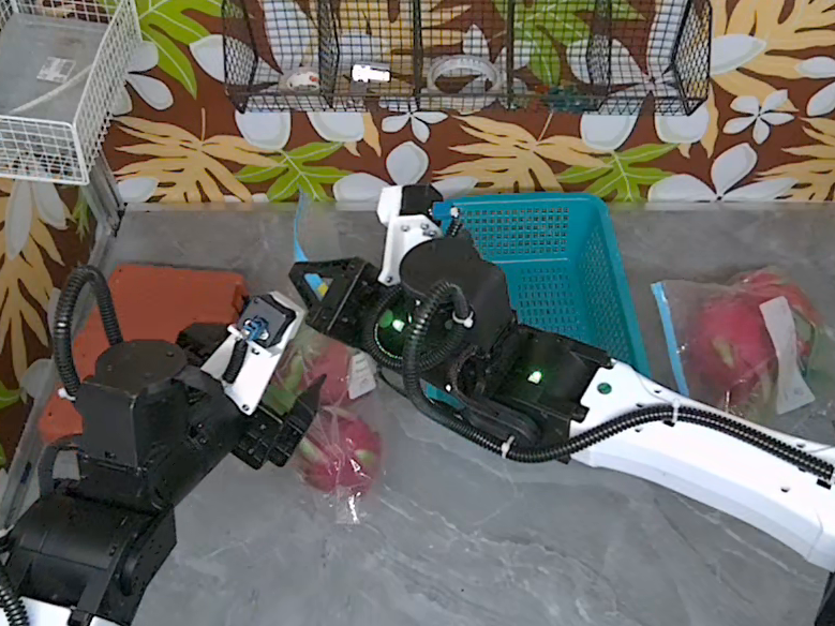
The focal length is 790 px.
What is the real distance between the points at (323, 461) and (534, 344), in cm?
31.7
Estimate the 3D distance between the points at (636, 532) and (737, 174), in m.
0.601
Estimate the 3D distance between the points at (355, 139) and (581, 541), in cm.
64.7
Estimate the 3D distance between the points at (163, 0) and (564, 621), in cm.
88.0
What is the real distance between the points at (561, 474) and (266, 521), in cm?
35.6
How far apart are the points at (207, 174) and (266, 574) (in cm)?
62.5
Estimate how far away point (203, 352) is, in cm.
61.9
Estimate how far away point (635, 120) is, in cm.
113.9
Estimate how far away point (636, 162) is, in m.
1.198
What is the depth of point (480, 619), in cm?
84.8
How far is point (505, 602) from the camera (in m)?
0.859
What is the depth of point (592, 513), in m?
0.924
